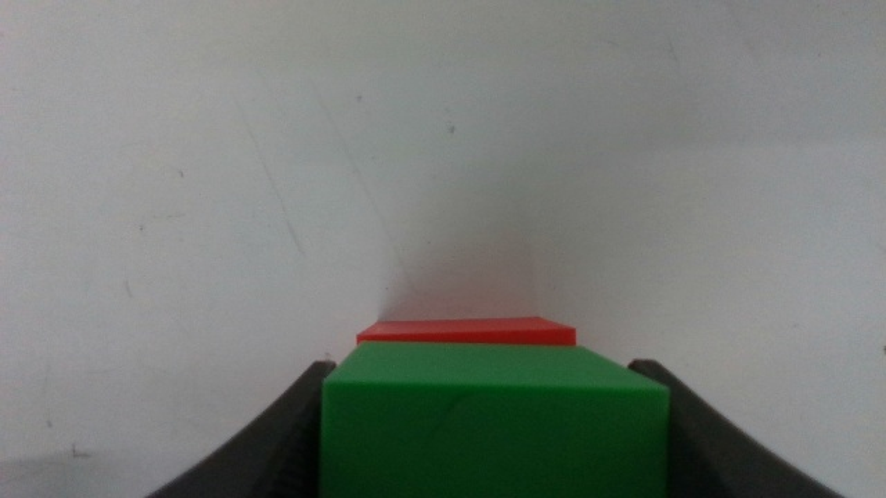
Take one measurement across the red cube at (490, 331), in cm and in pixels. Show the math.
Actual size ≈ 5.9 cm
Edges: (363, 331), (576, 331)
Size in the image = 576 - 363 = 213 px
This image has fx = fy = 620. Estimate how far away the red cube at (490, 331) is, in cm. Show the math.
Distance = focal length × actual size / size in the image = 620 × 5.9 / 213 = 17.2 cm
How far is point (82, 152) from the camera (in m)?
0.173
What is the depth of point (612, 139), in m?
0.182
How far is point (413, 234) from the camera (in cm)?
17.6
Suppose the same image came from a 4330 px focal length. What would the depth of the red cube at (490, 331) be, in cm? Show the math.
Distance = focal length × actual size / size in the image = 4330 × 5.9 / 213 = 119.9 cm
